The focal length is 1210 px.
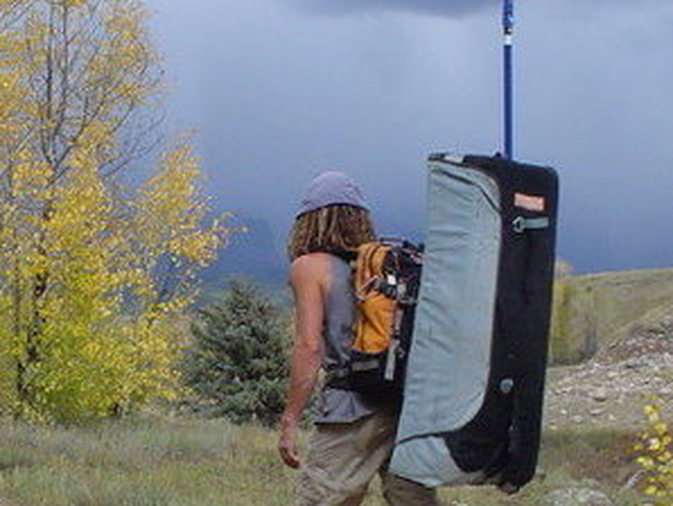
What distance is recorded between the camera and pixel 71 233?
1750 cm

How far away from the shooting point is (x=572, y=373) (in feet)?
243

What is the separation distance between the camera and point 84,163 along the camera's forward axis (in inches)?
732

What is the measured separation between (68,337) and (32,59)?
459cm

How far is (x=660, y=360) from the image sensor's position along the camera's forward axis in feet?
233

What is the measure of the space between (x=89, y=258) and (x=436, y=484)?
13079 millimetres

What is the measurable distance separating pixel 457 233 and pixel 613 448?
35574mm

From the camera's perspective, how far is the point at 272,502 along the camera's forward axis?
11146 mm

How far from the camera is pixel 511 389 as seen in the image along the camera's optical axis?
5534 mm

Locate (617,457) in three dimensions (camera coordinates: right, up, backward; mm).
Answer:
(8747, -6439, -38717)

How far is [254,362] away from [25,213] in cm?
1201

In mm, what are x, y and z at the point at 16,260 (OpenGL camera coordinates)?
(-4705, -105, -17518)

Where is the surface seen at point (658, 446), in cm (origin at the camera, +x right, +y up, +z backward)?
(199, -121, -774)

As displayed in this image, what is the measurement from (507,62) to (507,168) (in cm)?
101

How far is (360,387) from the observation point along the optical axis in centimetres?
597

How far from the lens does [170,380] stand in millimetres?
20023

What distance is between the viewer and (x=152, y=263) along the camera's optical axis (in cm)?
2038
